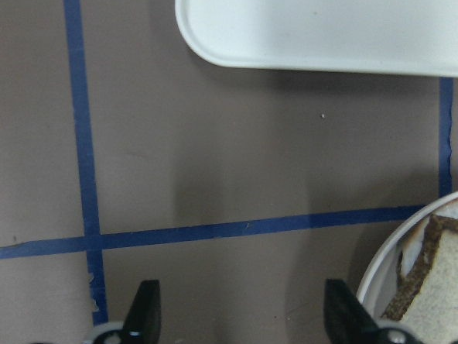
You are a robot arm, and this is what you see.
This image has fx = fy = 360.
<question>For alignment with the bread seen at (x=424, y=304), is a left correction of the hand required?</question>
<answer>No</answer>
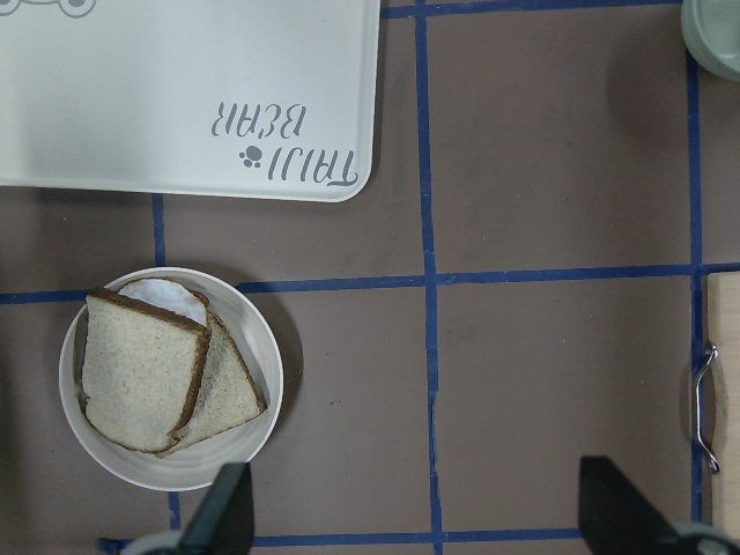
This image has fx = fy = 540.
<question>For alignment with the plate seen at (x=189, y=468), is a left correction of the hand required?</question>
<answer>Yes</answer>
